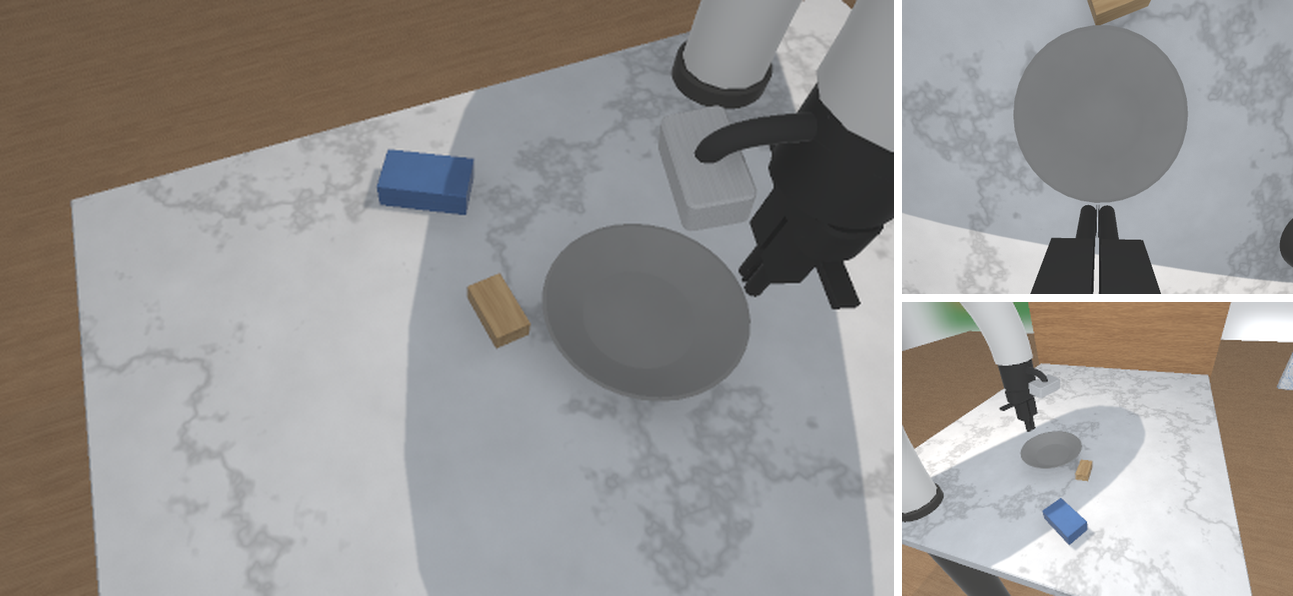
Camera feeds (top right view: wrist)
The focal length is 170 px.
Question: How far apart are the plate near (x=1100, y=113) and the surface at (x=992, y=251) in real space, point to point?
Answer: ~19.9 centimetres

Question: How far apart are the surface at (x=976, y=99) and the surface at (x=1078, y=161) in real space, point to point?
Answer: ~11.5 centimetres

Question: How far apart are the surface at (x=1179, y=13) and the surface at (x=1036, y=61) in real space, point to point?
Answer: ~13.7 centimetres

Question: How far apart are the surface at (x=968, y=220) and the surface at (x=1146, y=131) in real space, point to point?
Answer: ~21.5 centimetres

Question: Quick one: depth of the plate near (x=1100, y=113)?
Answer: ~16.3 centimetres

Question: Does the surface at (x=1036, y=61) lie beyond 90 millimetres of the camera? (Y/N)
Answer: Y

